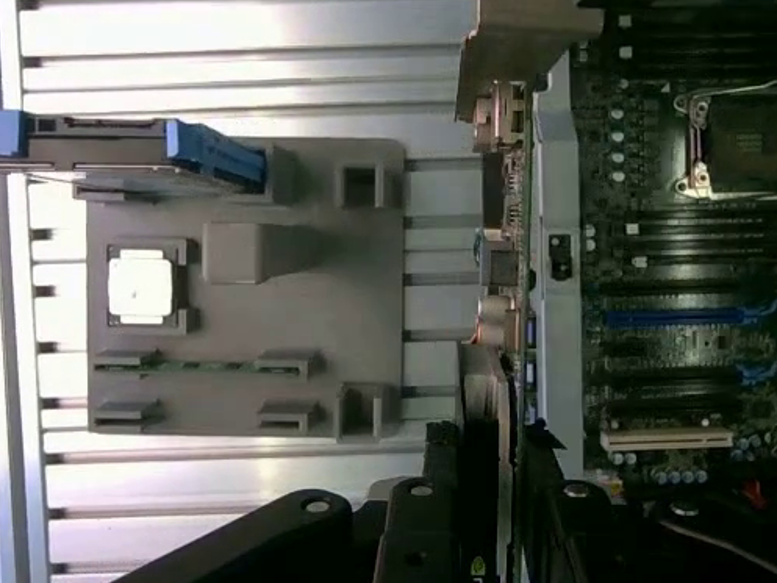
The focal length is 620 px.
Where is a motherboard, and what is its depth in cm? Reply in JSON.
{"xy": [768, 150], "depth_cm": 41.1}
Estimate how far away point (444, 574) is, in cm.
8.0
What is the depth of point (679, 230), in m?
0.413
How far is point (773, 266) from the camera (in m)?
0.415
